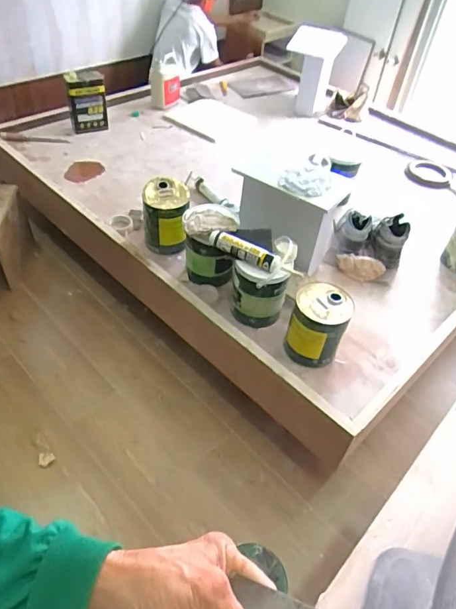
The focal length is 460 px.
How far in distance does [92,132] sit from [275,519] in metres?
2.040

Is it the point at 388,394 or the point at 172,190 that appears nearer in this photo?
the point at 388,394

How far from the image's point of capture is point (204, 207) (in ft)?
5.102

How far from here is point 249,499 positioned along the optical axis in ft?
4.507

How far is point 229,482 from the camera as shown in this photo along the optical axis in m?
1.411

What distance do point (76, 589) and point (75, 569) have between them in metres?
0.011

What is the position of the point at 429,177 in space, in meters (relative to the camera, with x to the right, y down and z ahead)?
(0.962, -0.603, 2.210)

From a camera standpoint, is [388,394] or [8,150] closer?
[388,394]

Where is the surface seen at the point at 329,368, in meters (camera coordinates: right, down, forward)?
(0.315, 0.196, 1.431)

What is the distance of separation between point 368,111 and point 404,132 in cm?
31.7

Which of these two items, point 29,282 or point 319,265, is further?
point 29,282

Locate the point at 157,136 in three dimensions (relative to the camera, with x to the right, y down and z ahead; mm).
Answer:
(-395, -938, 2592)

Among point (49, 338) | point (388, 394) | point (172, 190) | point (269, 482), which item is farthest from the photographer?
point (49, 338)

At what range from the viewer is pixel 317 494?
1.489 metres

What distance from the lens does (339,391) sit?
1.348 m

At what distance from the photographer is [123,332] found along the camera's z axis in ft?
6.660

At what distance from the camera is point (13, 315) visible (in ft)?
6.878

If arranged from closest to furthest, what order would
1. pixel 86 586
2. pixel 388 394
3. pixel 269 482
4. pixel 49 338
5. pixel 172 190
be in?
1. pixel 86 586
2. pixel 388 394
3. pixel 269 482
4. pixel 172 190
5. pixel 49 338

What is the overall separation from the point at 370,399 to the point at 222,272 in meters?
0.620

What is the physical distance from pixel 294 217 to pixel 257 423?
0.733 metres

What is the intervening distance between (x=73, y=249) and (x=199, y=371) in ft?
3.022

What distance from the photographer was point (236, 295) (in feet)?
4.769

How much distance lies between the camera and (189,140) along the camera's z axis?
239.0 cm
